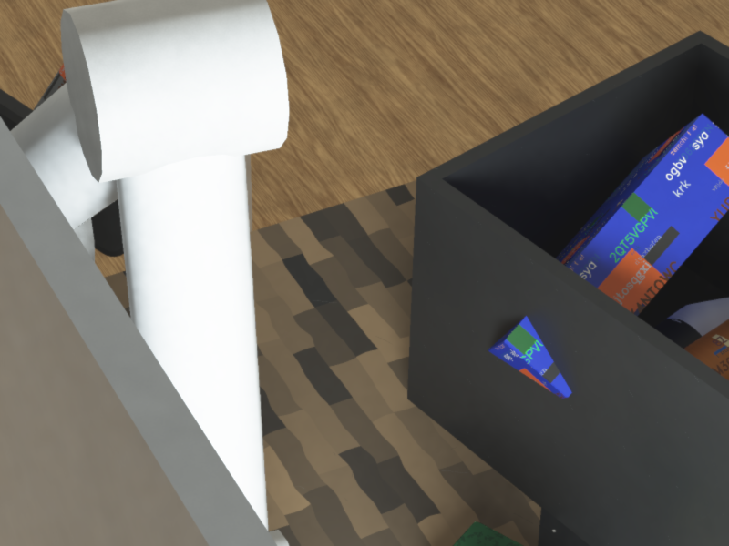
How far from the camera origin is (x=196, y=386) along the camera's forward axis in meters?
1.072

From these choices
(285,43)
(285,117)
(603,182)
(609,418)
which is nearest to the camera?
(285,117)

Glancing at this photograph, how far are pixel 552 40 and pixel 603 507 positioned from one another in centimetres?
229.2

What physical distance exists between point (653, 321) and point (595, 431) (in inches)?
10.75

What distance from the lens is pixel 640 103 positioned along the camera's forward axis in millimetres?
1528

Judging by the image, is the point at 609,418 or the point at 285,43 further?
the point at 285,43

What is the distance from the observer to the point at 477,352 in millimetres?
1441

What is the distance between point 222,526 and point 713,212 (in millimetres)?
811

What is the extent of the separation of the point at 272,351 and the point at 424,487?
190mm

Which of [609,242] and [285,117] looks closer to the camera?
[285,117]

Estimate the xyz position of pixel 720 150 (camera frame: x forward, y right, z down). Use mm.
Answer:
(1405, 254, -87)

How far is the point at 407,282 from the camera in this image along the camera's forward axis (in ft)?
5.430

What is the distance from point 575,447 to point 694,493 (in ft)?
0.373

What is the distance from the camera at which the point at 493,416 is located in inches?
57.49

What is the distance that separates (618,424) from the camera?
1341 millimetres

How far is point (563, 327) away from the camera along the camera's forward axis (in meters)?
1.343

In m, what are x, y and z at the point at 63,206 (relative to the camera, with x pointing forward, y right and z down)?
(1.093, -0.167, -0.037)

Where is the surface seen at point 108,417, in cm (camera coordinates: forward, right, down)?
(72.2, -9.4, 5.3)

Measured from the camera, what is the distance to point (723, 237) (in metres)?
1.619

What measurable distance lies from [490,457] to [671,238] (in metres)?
0.225

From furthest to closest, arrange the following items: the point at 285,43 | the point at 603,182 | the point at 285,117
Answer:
the point at 285,43, the point at 603,182, the point at 285,117

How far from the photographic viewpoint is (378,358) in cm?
158.4
